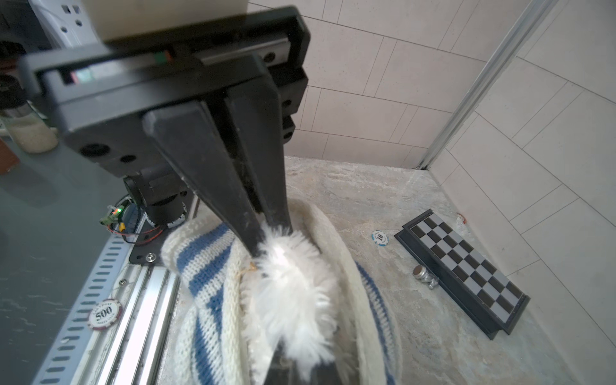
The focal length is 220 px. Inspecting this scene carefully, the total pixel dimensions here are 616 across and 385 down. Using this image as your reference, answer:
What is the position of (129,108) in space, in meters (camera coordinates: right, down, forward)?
(-0.051, -0.028, 0.066)

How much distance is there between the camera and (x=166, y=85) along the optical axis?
0.070 meters

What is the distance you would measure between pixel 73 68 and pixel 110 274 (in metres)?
0.401

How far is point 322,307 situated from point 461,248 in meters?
0.562

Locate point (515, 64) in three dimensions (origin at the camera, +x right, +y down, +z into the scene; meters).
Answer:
(0.545, -0.333, 0.541)

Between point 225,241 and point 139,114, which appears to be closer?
point 139,114

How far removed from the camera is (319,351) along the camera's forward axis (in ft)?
0.222

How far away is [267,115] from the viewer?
8.0cm

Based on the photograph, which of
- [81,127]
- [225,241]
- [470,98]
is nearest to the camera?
[81,127]

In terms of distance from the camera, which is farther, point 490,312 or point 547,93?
point 547,93

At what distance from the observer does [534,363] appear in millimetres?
403

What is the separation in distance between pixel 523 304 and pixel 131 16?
663 millimetres

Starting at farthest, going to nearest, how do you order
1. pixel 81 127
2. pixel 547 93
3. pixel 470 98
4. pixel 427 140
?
1. pixel 427 140
2. pixel 470 98
3. pixel 547 93
4. pixel 81 127

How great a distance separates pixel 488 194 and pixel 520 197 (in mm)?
72

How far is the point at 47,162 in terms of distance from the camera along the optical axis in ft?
1.524

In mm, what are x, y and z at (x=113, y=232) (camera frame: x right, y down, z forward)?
(-332, 42, 393)

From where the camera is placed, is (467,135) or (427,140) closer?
(467,135)

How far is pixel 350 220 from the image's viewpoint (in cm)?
53.4

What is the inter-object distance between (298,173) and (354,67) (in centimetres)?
29.8

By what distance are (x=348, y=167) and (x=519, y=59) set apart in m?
0.468

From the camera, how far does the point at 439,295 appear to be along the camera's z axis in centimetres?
45.1

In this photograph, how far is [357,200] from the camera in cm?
58.2

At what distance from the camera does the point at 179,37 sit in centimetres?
7.3
